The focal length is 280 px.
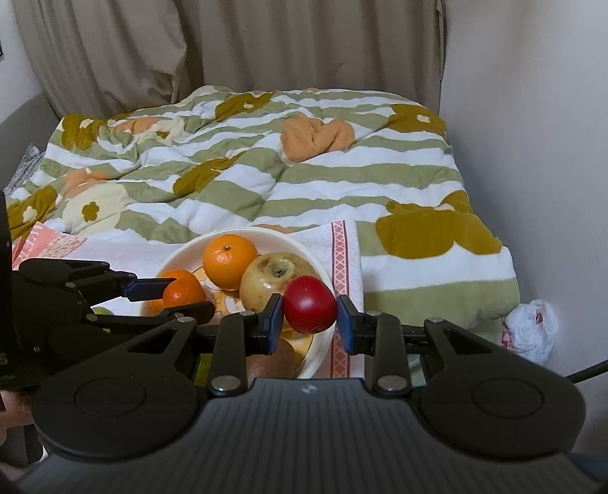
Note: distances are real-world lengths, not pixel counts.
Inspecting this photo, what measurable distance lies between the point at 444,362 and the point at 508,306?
16.72 inches

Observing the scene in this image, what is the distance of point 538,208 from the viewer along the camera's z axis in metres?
0.510

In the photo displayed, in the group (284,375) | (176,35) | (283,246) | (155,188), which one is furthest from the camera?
(176,35)

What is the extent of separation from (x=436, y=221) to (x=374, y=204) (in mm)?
145

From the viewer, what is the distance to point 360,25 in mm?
960

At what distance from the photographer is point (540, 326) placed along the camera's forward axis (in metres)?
0.445

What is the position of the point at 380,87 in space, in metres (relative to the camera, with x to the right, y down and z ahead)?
(0.347, -0.698, 1.202)

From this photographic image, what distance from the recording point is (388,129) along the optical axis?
818 millimetres

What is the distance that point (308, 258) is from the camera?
0.274 meters

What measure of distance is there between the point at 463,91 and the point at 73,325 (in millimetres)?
1137

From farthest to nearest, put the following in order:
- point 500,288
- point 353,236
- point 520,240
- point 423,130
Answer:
1. point 423,130
2. point 520,240
3. point 500,288
4. point 353,236

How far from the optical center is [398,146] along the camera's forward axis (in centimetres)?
74.9

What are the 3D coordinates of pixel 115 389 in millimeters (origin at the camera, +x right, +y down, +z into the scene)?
(-43, 35, 45)

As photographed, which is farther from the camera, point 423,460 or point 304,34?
point 304,34

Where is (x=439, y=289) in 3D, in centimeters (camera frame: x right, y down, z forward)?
(20.0, 8.4, 39.2)

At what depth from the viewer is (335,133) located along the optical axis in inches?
31.00

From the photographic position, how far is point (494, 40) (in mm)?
533

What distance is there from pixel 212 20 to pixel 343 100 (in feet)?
2.277

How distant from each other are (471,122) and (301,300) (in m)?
0.979

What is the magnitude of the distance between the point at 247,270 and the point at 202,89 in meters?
1.214

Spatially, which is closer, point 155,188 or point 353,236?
point 353,236

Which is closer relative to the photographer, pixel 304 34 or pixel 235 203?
pixel 235 203

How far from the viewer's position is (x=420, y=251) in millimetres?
428
